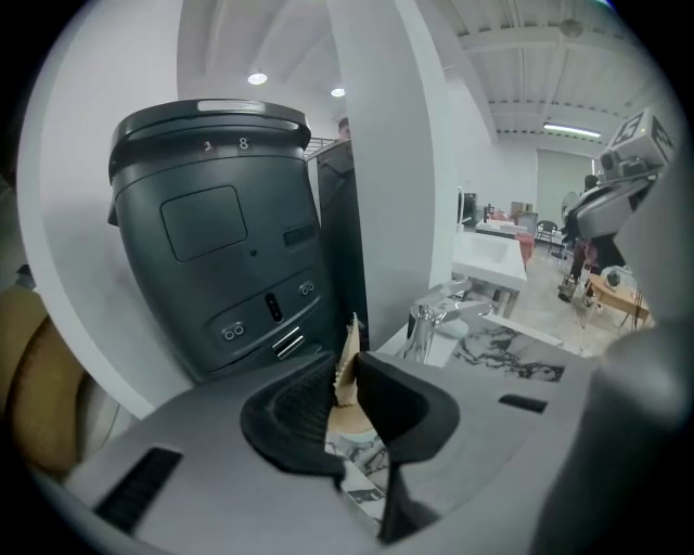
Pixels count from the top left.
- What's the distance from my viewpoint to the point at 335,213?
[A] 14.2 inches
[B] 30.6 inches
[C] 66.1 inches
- B
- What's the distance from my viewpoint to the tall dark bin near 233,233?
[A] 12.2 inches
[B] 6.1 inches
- A
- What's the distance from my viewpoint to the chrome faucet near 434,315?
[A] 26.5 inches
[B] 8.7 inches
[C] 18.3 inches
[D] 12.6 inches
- B
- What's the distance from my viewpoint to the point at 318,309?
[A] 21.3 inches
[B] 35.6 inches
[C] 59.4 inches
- A
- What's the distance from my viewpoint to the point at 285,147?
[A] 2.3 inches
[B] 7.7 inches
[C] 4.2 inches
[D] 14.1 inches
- D
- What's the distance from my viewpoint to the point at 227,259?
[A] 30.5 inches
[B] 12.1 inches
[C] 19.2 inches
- B
